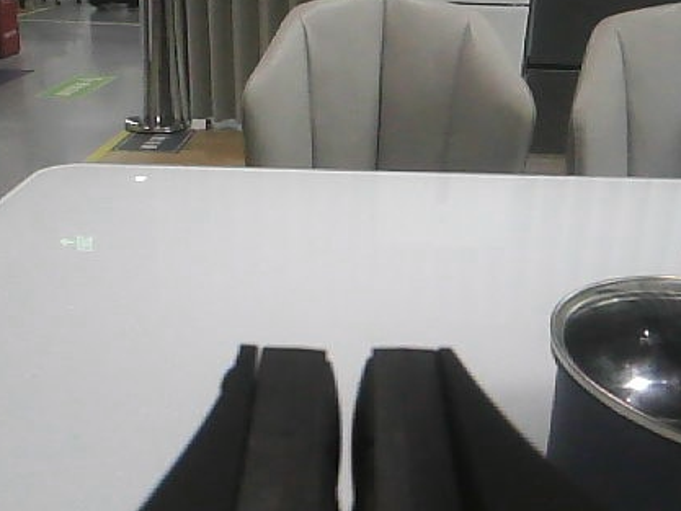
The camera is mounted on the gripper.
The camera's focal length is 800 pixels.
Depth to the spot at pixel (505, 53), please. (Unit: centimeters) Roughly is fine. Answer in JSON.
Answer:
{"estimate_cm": 133}
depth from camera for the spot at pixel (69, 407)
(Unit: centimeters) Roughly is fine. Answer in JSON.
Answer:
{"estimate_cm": 48}
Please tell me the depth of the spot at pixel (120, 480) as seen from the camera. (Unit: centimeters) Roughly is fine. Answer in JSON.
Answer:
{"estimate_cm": 42}
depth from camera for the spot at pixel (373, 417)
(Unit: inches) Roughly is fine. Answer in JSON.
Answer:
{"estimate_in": 4}
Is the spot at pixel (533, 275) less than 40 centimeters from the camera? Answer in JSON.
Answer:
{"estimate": false}
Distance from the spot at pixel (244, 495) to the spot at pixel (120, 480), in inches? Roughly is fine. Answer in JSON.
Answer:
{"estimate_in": 14}
